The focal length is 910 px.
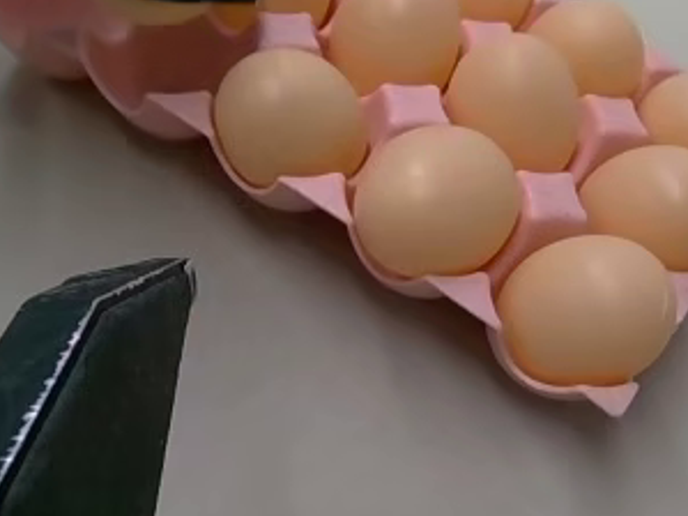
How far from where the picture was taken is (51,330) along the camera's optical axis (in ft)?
0.242

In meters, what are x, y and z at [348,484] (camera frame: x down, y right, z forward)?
(0.055, 0.001, 0.221)

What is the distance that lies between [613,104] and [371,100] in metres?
0.075

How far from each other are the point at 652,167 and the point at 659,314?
5.2 cm

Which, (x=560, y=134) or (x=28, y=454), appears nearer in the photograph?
(x=28, y=454)

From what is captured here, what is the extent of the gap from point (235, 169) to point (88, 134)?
0.217 feet

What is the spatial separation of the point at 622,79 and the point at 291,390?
0.142 m

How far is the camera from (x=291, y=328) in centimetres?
25.0

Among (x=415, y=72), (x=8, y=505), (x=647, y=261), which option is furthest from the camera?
(x=415, y=72)

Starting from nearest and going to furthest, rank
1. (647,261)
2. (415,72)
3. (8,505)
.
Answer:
(8,505) < (647,261) < (415,72)

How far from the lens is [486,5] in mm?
296

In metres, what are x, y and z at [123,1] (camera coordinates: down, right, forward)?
(-0.064, -0.055, 0.231)

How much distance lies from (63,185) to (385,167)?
0.332 ft

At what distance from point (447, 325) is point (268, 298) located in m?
0.051

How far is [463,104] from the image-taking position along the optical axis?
260 millimetres

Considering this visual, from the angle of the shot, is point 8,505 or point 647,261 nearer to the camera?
point 8,505

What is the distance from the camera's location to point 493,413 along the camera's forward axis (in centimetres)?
24.1

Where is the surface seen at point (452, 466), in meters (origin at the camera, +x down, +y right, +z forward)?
(0.052, 0.027, 0.228)

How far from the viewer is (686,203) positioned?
24.0 cm

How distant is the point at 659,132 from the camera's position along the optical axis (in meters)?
0.270

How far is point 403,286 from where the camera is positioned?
9.08 inches

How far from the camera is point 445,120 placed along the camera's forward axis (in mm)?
258
